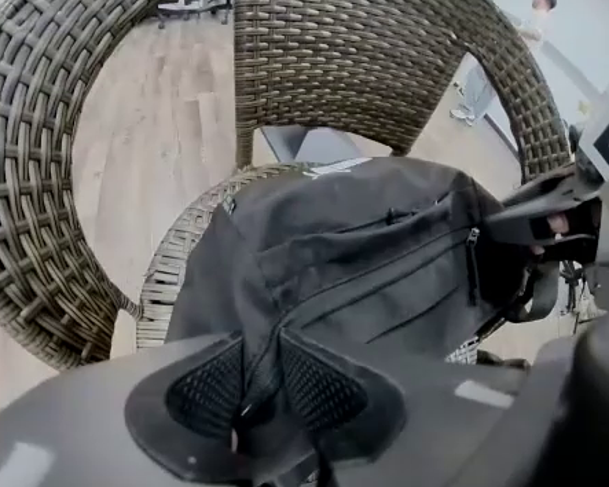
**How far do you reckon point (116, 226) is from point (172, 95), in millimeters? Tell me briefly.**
From point (116, 226) to point (172, 95) it is 782 millimeters.

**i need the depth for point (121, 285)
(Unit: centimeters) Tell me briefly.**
The estimated depth of point (121, 285) from the camera is 46.3 centimeters.

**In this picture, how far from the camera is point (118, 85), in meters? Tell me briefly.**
Relative to the camera, point (118, 85) sits at a depth of 0.700 meters.

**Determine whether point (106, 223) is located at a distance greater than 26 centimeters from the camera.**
yes

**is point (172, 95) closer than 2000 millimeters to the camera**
yes

